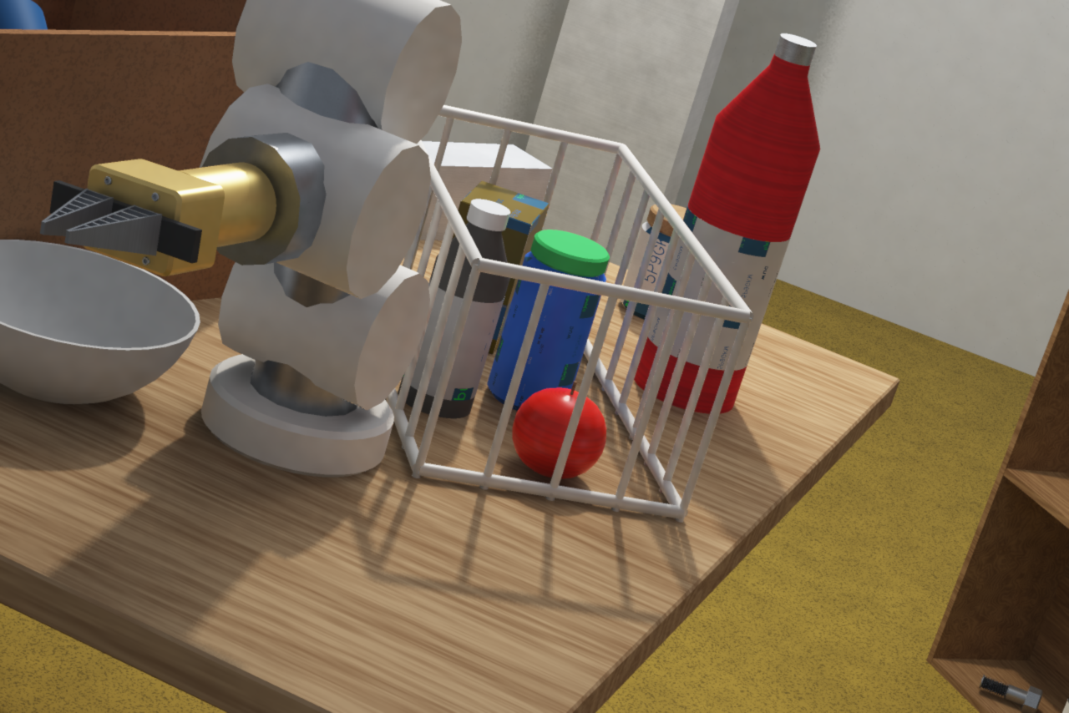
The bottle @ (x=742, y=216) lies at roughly 1.9 m from the camera.
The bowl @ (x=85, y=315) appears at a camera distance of 1.7 m.
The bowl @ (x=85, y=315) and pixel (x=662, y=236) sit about 0.6 m from each other.
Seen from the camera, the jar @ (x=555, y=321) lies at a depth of 1.8 m.
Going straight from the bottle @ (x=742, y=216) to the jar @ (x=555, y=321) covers 0.2 m.
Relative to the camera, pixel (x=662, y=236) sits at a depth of 2.1 m.
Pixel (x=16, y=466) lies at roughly 1.5 m from the camera.
